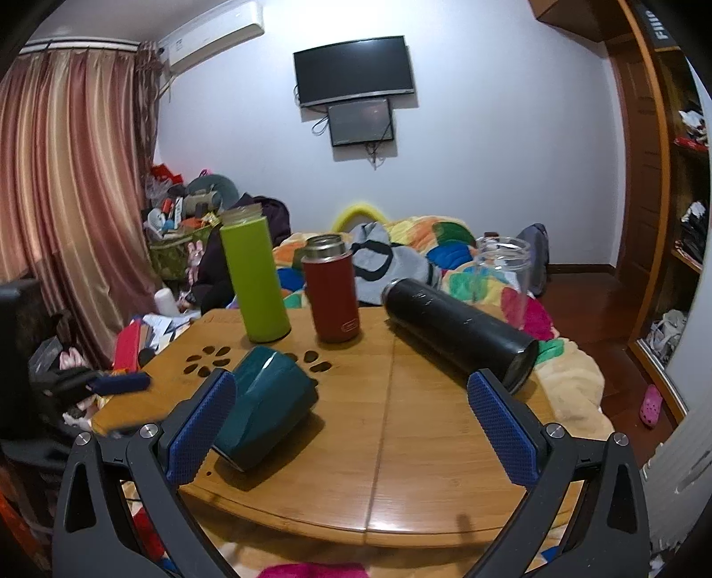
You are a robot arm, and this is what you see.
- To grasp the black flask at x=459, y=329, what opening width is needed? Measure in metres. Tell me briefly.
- Roughly 0.060 metres.
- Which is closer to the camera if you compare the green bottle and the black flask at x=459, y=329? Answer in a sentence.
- It's the black flask.
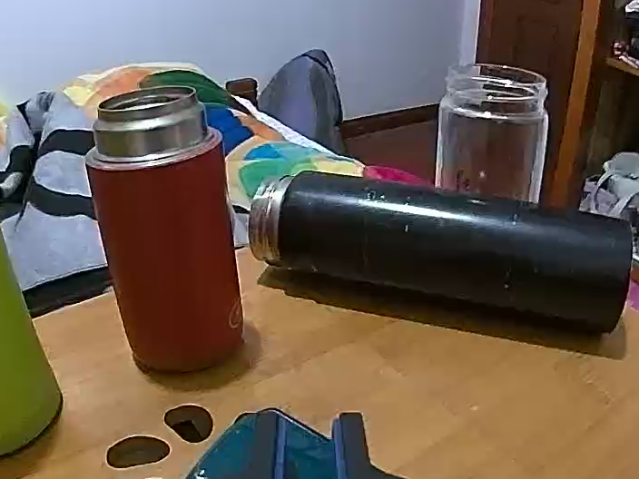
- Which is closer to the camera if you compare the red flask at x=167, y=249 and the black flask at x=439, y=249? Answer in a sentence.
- It's the red flask.
